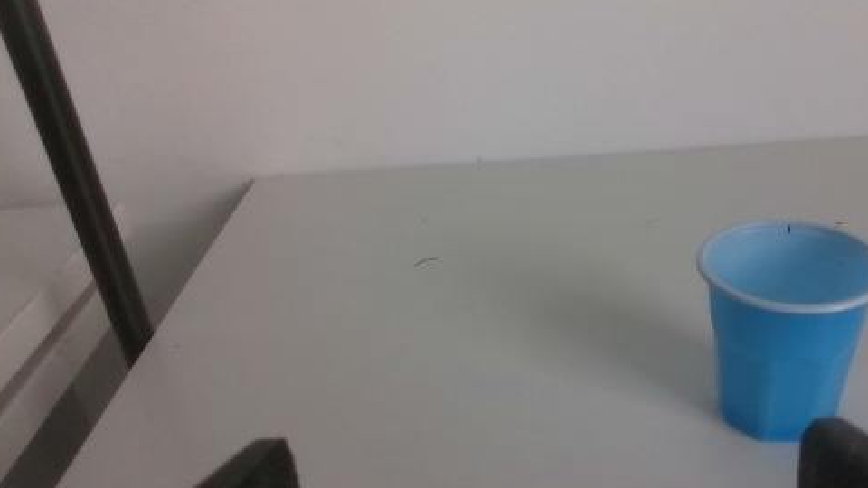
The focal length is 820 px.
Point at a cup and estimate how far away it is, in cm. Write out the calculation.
Location: (792, 328)
Edges: (715, 342), (865, 318)
Span in pixels = √((865 − 715)² + (342 − 318)²) = 152 px
True span ≈ 6.1 cm
Distance from the camera = focal length × true span / span in pixels = 820 × 6.1 / 152 = 32.9 cm
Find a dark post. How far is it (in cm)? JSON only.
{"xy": [64, 152], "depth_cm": 42.5}
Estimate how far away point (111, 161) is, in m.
0.656
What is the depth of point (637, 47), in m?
0.611
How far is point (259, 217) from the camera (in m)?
0.599
